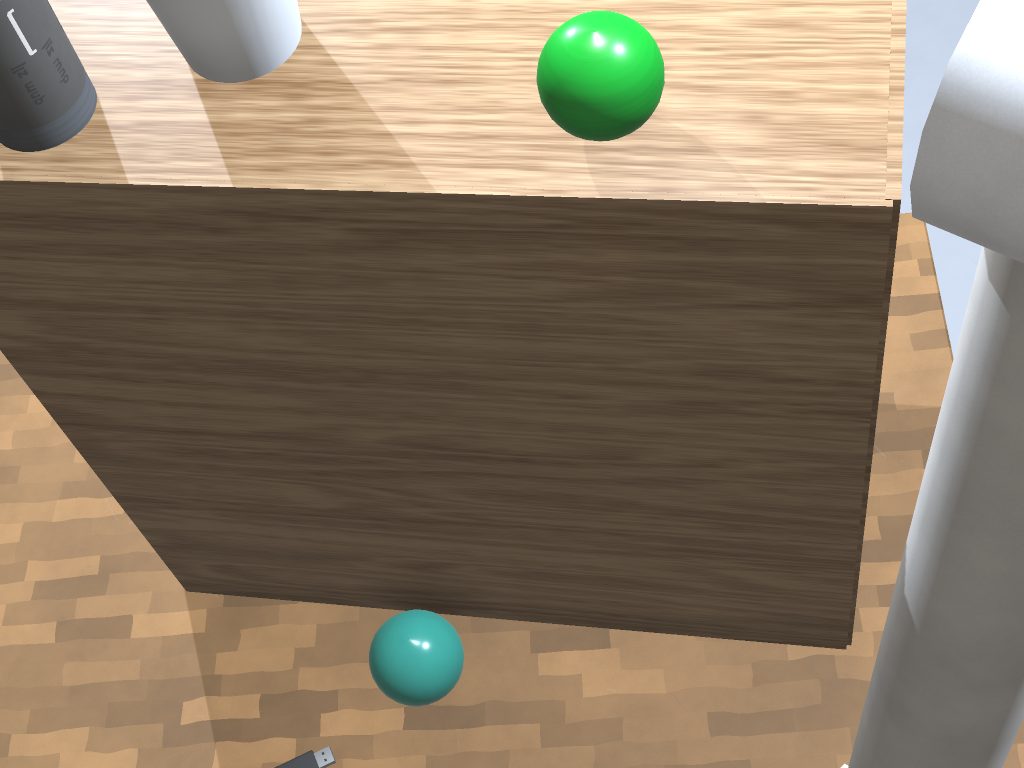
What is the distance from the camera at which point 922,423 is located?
1132mm

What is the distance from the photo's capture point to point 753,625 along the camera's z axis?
1036 mm

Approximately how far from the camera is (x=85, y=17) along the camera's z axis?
781 millimetres

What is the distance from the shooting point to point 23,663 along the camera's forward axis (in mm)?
1134

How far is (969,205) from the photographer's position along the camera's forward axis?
0.42 m

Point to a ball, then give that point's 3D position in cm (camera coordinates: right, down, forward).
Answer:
(600,75), at (3.8, -13.1, 63.9)

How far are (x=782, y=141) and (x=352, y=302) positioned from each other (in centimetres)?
23.5

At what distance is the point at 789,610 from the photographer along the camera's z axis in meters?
1.01

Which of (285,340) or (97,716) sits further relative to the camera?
(97,716)

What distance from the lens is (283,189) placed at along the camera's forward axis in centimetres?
69.7

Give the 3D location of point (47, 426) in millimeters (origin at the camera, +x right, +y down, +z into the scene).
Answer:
(-386, 35, 1249)

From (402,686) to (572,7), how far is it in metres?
0.50

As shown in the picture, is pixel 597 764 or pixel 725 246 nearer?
pixel 725 246

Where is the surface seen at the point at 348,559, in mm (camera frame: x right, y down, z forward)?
(-114, 122, 1047)

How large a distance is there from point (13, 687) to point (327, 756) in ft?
0.84

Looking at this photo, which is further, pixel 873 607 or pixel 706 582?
pixel 873 607

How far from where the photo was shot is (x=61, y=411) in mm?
924

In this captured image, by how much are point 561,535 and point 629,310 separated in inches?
10.35
